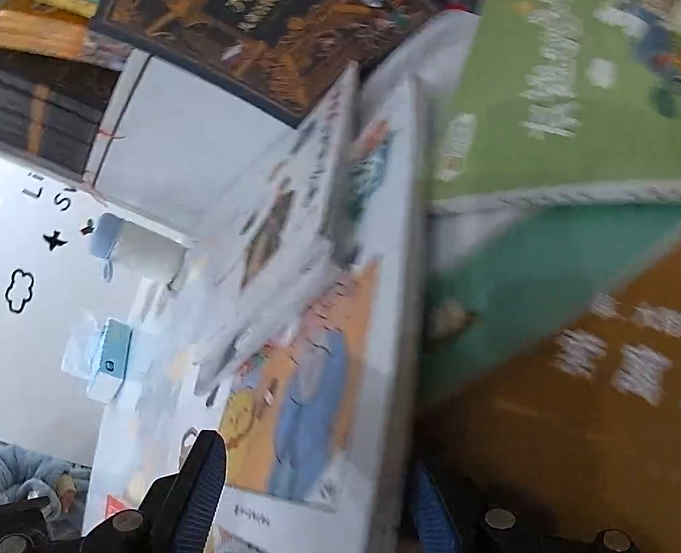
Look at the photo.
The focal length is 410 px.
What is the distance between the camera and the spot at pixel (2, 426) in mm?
About 1095 mm.
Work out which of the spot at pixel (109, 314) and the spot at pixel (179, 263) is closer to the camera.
The spot at pixel (179, 263) is nearer the lens.
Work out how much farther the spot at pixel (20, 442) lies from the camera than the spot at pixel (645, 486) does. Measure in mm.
About 1065 mm.
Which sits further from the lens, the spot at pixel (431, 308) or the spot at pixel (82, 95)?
The spot at pixel (82, 95), it's more distant.
